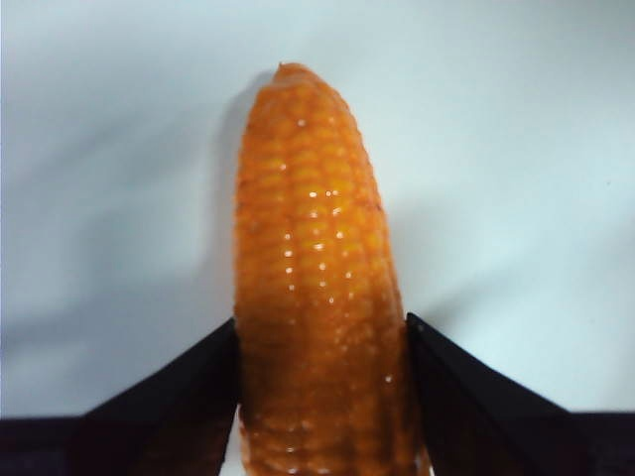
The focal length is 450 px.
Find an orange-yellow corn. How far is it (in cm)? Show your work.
Pixel: (314, 258)
Edges: (234, 276), (392, 267)
Size in pixels = √((392 − 234)² + (276 − 267)²) = 158 px
Actual size ≈ 4.1 cm
Distance from the camera = focal length × actual size ÷ size in pixels = 450 × 4.1 ÷ 158 = 11.7 cm
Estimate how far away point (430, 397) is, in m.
0.11
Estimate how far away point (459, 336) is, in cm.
16.7
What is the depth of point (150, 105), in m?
0.16
